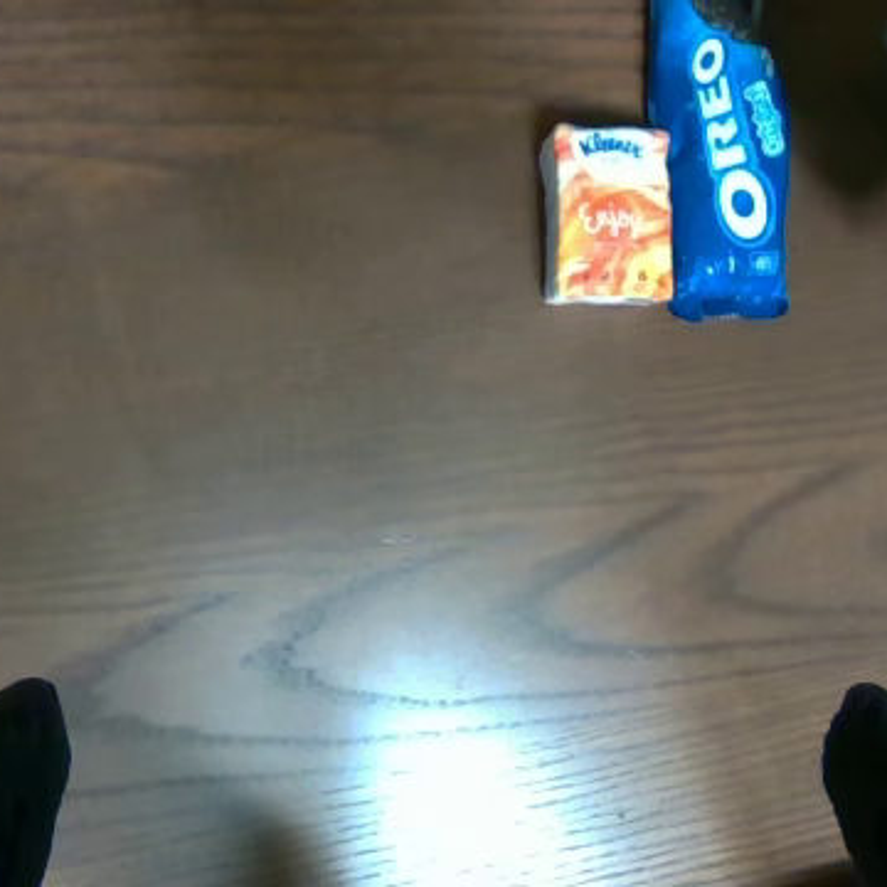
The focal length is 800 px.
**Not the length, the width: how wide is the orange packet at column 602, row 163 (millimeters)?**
The orange packet at column 602, row 163: about 56 millimetres.

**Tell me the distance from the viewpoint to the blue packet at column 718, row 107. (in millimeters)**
Estimated at 339 millimetres.

